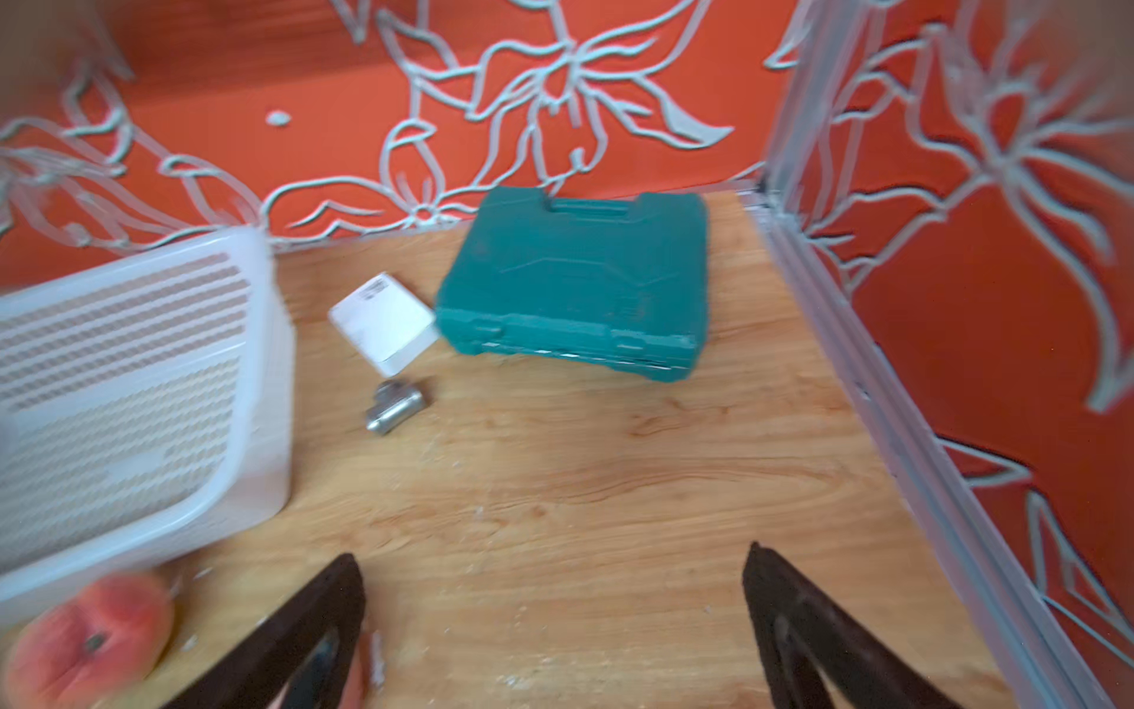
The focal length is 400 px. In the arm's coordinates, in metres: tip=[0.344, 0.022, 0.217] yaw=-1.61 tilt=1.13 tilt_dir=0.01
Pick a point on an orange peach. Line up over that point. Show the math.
Orange peach: pixel (88, 648)
Going straight down, the gripper lands at: (589, 641)
Gap right in the picture ≈ -0.292 m
Gap up in the picture ≈ -0.008 m
Picture right, in the arm's axes = (cos(yaw), sin(yaw)) = (cos(-1.61), sin(-1.61)) = (-0.039, -0.999)
Picture up, in the arm's axes = (-sin(yaw), cos(yaw)) = (0.999, -0.039)
Move = gap right × picture right + gap up × picture up = -0.292 × (-0.039, -0.999) + (-0.008) × (0.999, -0.039) = (0.003, 0.292) m
Goal = tip + move = (0.344, 0.022) + (0.003, 0.292) = (0.347, 0.314) m
Distance to move = √(0.003² + 0.292²) = 0.292 m
Lined up to begin with (within 0.02 m)? 0.292 ≥ 0.02, so no
